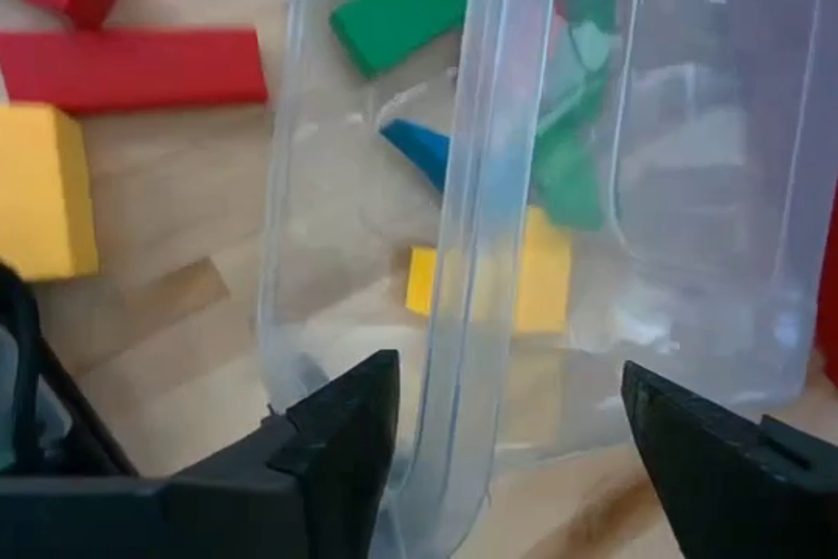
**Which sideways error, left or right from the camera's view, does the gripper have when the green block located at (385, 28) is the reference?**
right

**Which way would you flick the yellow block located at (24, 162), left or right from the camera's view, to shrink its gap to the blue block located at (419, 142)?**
right

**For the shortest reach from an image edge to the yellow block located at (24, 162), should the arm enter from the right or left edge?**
left

